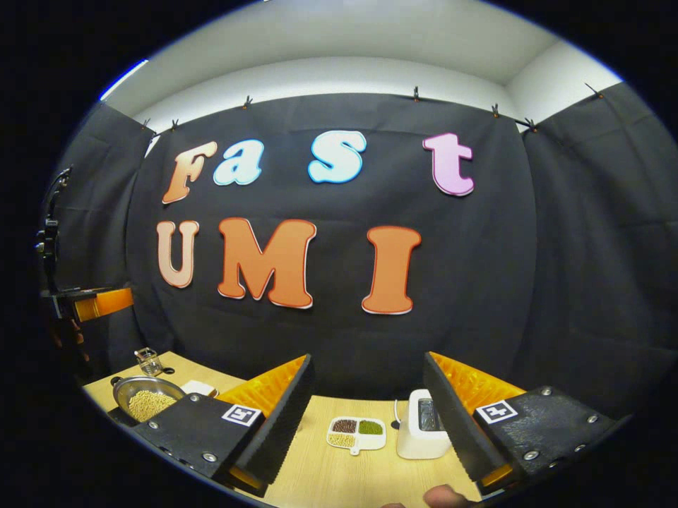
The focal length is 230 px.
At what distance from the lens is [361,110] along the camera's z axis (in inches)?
23.01

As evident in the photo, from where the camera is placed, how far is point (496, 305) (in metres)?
0.53

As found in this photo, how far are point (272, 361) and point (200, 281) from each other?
0.39m

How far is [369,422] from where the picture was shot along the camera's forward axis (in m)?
0.48

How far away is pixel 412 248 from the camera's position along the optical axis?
22.03 inches

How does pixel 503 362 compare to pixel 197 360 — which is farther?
pixel 197 360

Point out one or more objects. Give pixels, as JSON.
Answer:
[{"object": "wooden table", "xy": [352, 473]}]

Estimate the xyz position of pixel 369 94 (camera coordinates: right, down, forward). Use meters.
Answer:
(0.081, -0.624, 0.582)

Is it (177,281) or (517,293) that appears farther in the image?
(177,281)

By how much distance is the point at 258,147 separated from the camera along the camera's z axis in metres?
0.64

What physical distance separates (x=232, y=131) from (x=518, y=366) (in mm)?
1412

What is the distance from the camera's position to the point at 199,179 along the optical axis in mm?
670

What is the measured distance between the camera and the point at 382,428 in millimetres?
448

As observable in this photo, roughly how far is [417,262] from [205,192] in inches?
29.15

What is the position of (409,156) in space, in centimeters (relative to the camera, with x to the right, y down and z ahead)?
(19.1, -31.5, 55.6)

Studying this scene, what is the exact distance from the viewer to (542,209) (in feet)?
1.58

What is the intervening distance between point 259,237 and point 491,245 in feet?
2.17
